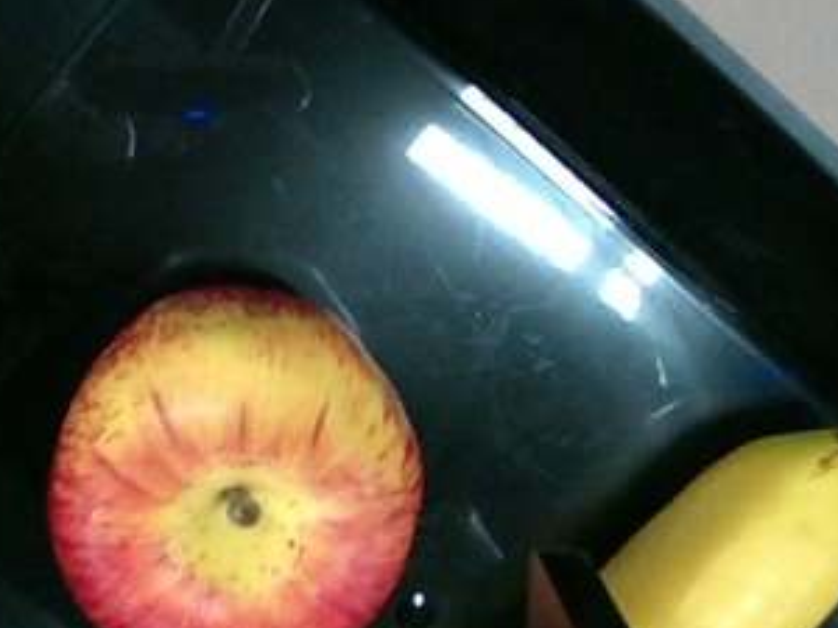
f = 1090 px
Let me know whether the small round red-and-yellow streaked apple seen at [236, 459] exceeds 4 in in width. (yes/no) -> no
